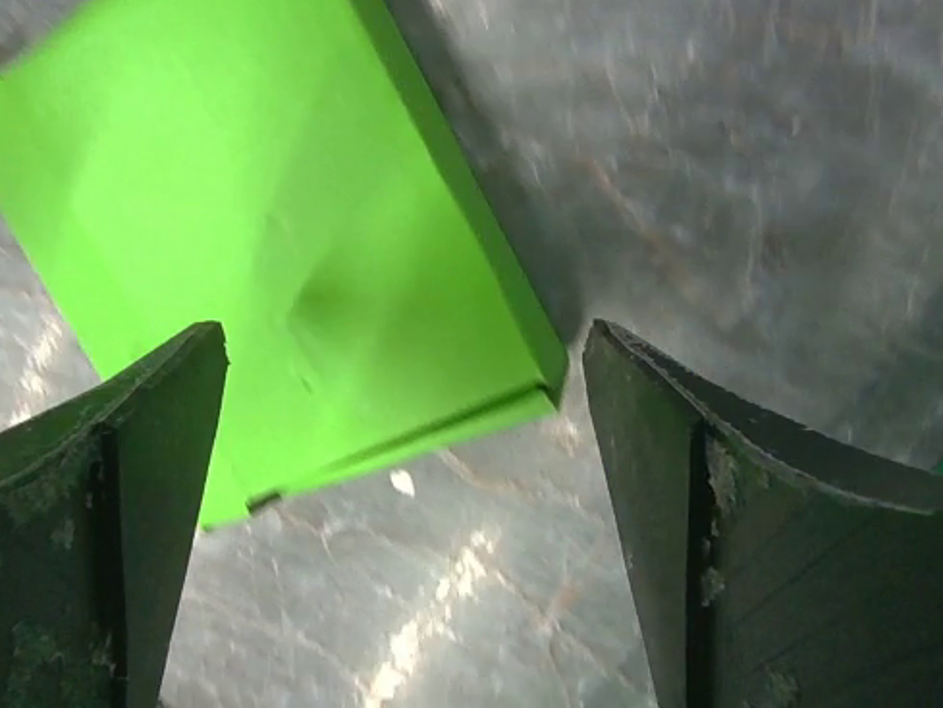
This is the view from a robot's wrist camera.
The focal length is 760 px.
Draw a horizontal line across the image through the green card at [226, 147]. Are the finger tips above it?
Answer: no
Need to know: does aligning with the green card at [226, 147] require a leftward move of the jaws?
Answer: yes
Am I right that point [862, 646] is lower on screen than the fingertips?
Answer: yes
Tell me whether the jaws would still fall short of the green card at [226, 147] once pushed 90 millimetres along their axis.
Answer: no
